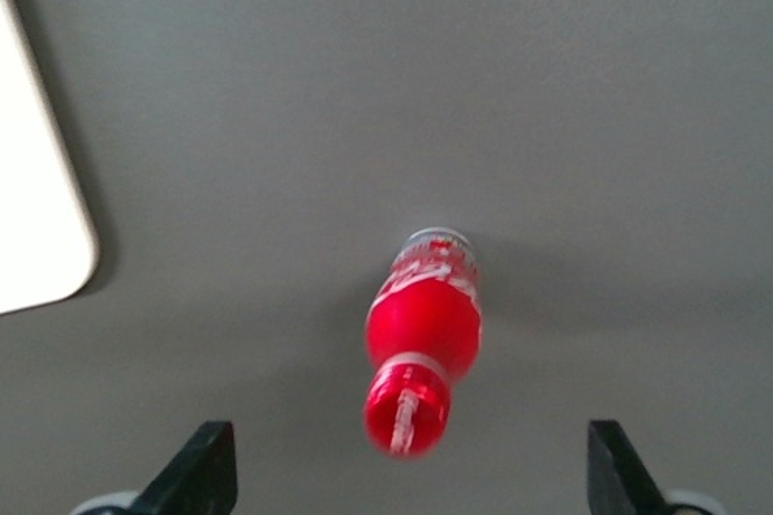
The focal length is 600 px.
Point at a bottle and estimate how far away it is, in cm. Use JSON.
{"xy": [423, 319], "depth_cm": 23.0}
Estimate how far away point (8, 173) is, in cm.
35.5
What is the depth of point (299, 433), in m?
0.384
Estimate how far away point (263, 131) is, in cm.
34.8
